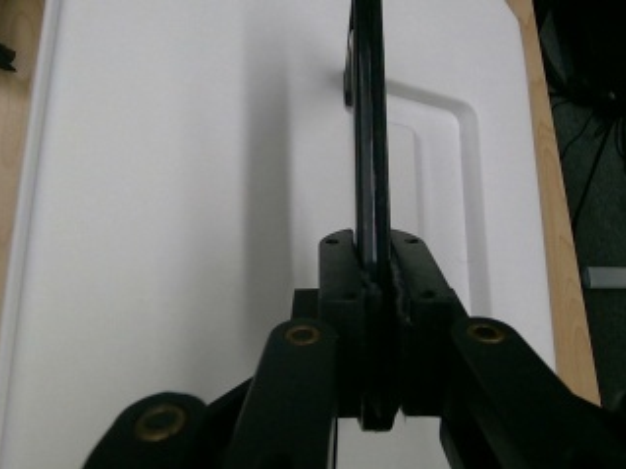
Range to pixel x=519, y=83? Give it in mm. Roughly is fine.

407

From this vantage point, how far off is pixel x=611, y=140? Give it in mm. Roughly is fine.

1424

distance camera pixel x=344, y=130
Give it in mm. Roughly is fine.

338

Could you estimate how far pixel x=248, y=69 is from the camera? Give it in mm. Roughly is fine.

324

Checking: how far is pixel x=320, y=57 from my camera right now? Give it in mm. Roughly is fine.

342

I want to know how far pixel x=250, y=295 is from the camera. Give it in mm. Roughly is fine.

294

What's the distance to pixel x=246, y=189 from the camera position? Give it in mm. Roughly is fine.

307

